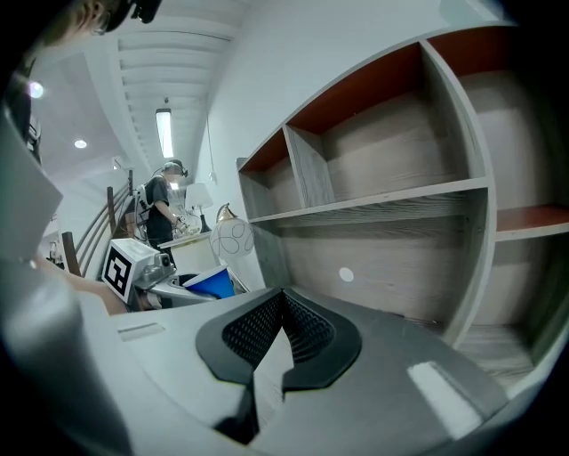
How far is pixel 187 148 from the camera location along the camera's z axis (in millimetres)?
2164

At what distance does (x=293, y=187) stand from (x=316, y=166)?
15.6 cm

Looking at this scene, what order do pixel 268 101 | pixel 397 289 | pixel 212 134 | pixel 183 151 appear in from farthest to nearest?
pixel 183 151, pixel 212 134, pixel 268 101, pixel 397 289

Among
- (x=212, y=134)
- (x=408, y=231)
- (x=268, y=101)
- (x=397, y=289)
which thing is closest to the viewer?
(x=408, y=231)

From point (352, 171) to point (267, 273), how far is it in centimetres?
49.5

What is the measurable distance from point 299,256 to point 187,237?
75.6 cm

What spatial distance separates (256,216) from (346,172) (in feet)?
1.22

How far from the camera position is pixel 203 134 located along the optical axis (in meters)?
1.50

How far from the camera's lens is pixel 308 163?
11.76 inches

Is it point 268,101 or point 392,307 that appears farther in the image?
point 268,101

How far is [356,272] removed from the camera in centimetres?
35.6

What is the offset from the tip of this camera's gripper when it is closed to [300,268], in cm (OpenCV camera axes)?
(6.9, 12.9, 44.1)

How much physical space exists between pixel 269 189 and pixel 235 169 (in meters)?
0.47

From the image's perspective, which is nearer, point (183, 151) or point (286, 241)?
point (286, 241)

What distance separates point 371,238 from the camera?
11.98 inches

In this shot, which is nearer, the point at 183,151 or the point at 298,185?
the point at 298,185

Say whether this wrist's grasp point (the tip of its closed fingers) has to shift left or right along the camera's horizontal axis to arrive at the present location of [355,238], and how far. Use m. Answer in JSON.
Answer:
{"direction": "right", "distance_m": 0.196}

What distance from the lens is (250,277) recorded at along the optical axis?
109.1 centimetres

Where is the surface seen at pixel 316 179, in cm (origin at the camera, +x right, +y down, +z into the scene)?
(7.7, -11.2, 31.2)

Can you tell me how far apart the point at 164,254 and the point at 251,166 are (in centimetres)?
41.3

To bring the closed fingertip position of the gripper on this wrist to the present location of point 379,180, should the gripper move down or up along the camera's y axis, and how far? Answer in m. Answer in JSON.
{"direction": "up", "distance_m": 0.154}

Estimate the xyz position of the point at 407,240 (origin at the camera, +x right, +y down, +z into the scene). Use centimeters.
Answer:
(27.2, 3.3, 23.7)

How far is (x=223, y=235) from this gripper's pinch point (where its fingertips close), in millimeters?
276

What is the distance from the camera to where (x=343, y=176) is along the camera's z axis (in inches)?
12.63

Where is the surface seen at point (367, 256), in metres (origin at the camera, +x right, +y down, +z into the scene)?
(0.220, 0.085, 0.322)

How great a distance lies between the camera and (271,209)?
0.58m

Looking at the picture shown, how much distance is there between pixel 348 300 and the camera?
393 millimetres
